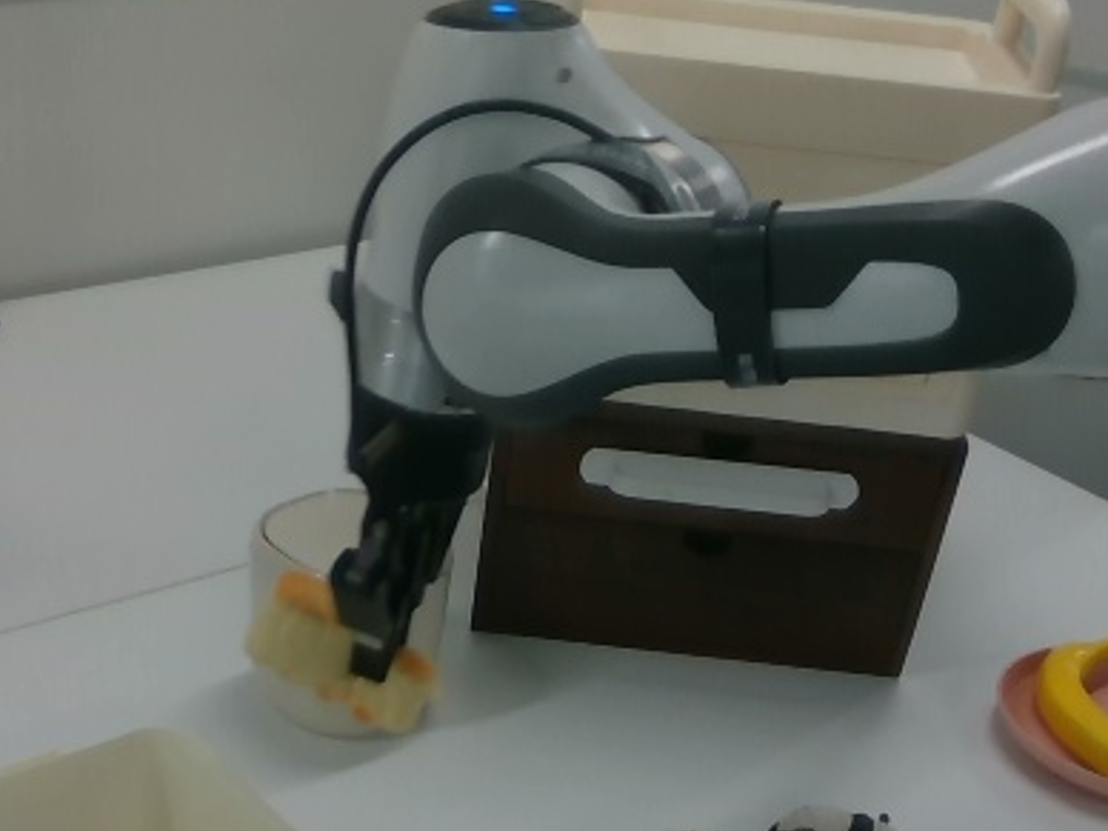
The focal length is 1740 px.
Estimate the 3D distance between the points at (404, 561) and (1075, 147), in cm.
40.2
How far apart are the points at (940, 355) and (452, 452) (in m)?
0.289
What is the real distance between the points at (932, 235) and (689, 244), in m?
0.088
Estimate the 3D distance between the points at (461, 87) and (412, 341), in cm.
12.0
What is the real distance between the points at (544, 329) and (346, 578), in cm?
23.4
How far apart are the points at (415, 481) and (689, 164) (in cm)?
20.9
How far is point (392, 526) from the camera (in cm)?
88.0
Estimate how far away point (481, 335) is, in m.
0.688
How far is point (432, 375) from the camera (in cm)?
82.5
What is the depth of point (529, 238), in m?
0.671
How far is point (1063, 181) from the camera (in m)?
0.608
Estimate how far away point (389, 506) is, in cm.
87.7
